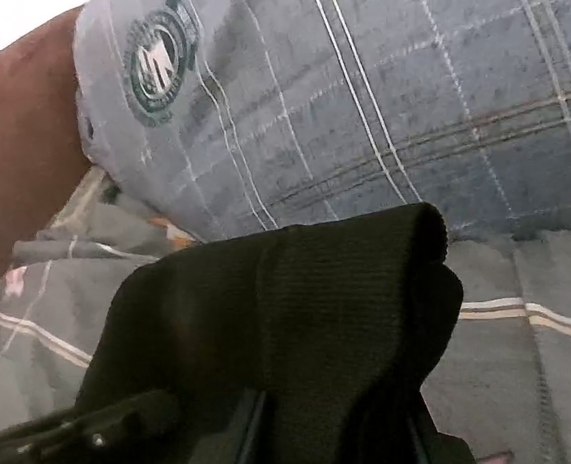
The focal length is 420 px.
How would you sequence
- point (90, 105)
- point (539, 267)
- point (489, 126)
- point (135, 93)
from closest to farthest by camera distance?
1. point (539, 267)
2. point (489, 126)
3. point (135, 93)
4. point (90, 105)

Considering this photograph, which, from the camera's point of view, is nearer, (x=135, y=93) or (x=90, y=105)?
(x=135, y=93)

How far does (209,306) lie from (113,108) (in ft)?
1.62

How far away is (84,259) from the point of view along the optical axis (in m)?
0.51

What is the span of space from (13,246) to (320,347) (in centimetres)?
68.4

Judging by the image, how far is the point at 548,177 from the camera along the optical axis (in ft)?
0.90

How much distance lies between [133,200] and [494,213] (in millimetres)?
464

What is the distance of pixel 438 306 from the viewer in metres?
0.11

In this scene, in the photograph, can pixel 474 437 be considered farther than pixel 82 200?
No

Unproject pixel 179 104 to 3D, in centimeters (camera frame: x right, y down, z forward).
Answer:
(-12.4, -15.0, 46.6)

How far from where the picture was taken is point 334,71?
0.34 meters

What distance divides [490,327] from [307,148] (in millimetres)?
227

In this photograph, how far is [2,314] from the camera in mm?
494

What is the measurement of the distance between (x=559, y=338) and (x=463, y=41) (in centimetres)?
21.5

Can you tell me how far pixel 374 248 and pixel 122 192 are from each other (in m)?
0.56

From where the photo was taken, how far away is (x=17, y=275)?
0.54m

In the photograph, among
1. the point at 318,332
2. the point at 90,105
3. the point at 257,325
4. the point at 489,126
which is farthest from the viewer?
the point at 90,105

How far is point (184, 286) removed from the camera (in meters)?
0.17

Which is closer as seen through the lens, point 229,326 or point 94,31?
point 229,326

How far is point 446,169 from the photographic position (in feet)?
1.04

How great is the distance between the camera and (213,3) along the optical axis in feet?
1.27

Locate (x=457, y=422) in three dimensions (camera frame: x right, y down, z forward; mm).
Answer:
(93, 103, 199)

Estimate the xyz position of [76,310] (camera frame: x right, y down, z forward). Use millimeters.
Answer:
(-258, 87, 466)
